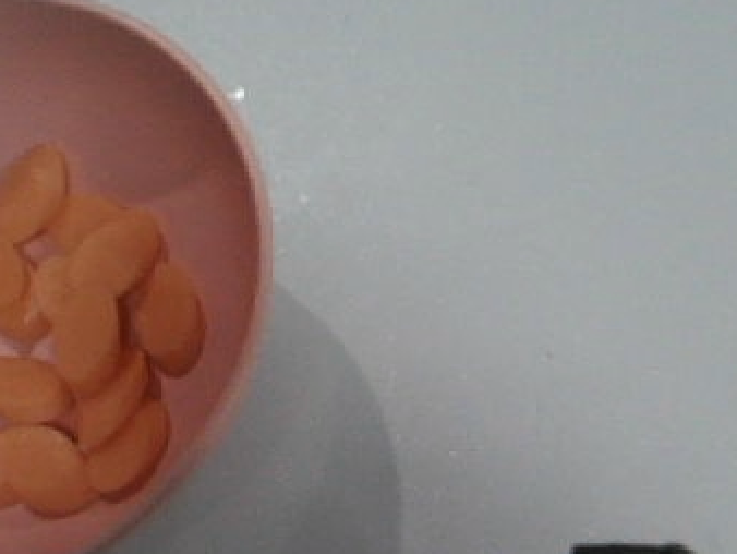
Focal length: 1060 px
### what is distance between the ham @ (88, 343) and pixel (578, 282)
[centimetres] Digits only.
12.6

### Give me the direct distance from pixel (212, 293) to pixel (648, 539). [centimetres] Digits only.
12.0

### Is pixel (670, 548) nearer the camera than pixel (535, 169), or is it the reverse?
pixel (670, 548)

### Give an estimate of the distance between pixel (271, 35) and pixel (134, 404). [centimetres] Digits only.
11.7

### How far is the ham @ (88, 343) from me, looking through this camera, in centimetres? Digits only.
26.7

